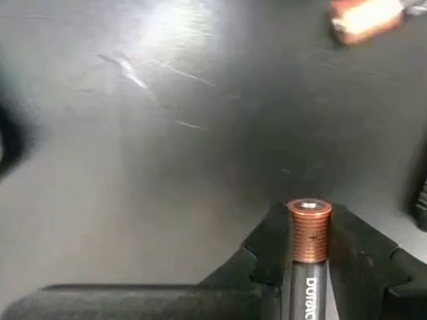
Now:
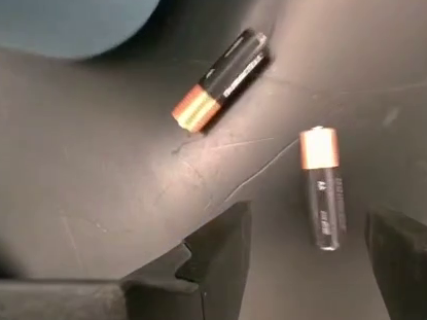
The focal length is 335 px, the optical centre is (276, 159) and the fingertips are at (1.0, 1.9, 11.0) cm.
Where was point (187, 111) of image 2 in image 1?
[359, 9]
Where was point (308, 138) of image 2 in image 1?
out of view
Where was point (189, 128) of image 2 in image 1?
[352, 32]
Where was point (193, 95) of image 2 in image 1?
out of view
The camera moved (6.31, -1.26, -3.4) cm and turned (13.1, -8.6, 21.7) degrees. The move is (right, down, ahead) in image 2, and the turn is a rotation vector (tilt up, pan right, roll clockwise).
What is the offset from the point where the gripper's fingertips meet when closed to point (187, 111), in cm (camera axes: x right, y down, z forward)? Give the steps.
In image 1: (359, 9)
Lens distortion: small
With the camera's turn undone = (359, 9) rotated by (-13.1, 8.6, -21.7) degrees = (359, 61)
Shift in x = 359 − 187 = 172 px
Pixels from centre = 359 − 276 = 83 px
Depth = (focal length × move right − pixels from centre × move ahead) ÷ shift = (335 × 6.31 − 83 × (-3.4)) ÷ 172 = (2113.85 − (-282.2)) ÷ 172 = 2396.05 ÷ 172 = 13.9 cm
Right of the camera = (x − centre x) × depth ÷ focal length = (187 − 276) × 13.9 ÷ 335 = -3.7 cm
Down from the camera = (y − centre y) × depth ÷ focal length = (111 − 159) × 13.9 ÷ 335 = -2.0 cm
From the fingertips = (right, down, depth) − fingertips = (-3.7, -2.0, 13.9) − (1.0, 1.9, 11.0) = (-4.7, -3.9, 2.9) cm
If I closed now, would that point be between the fingertips? no
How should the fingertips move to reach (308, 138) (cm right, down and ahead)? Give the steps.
In image 1: out of view, so can't triangulate
Depth ≈ 15.3 cm
Right of the camera = (x − centre x) × depth ÷ focal length = (308 − 276) × 15.3 ÷ 335 = 1.5 cm
Down from the camera = (y − centre y) × depth ÷ focal length = (138 − 159) × 15.3 ÷ 335 = -1.0 cm
From the fingertips = (right, down, depth) − fingertips = (1.5, -1.0, 15.3) − (1.0, 1.9, 11.0) = (0.5, -2.9, 4.3) cm
If I closed now, would that point be between the fingertips? no
